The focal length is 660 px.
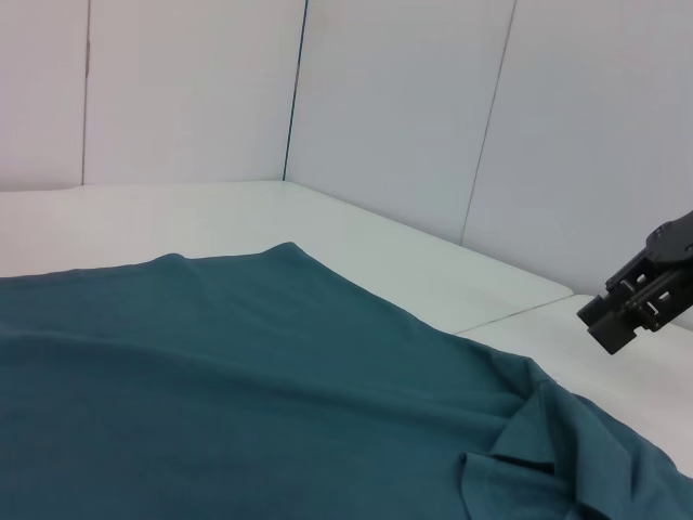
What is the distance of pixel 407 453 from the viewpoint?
435 mm

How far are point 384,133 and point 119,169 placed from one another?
41.3 cm

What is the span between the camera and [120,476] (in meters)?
0.370

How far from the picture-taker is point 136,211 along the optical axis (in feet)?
2.882

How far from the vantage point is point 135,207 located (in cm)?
89.4

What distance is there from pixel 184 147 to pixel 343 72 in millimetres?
293

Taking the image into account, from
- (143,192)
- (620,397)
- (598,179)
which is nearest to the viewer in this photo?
(620,397)

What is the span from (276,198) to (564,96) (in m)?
0.462

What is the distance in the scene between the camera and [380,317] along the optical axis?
0.647 metres

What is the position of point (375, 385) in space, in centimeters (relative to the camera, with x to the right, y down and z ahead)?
(2.8, 9.5, 51.8)

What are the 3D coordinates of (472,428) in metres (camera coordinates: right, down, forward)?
(0.094, 0.116, 0.469)

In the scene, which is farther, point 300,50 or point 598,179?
point 300,50

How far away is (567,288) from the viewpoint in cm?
86.7

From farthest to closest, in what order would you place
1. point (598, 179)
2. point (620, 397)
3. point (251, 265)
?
point (598, 179) → point (251, 265) → point (620, 397)

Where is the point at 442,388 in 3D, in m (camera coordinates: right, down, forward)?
(0.082, 0.099, 0.529)

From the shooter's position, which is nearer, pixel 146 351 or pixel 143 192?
pixel 146 351

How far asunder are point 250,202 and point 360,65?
0.290m

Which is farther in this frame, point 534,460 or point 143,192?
point 143,192

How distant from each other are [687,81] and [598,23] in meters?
0.134

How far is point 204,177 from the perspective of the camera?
43.22 inches

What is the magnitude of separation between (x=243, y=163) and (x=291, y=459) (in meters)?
0.809

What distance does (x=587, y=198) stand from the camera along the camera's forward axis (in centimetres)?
85.9

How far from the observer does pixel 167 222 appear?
853 millimetres
